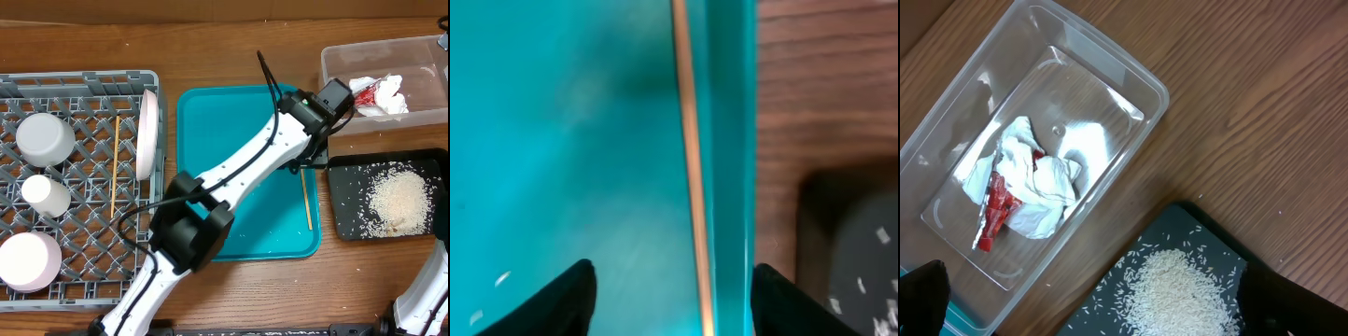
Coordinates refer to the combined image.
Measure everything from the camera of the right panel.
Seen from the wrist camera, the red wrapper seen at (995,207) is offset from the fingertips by 12 centimetres left.
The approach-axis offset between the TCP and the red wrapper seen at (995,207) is 23 centimetres.
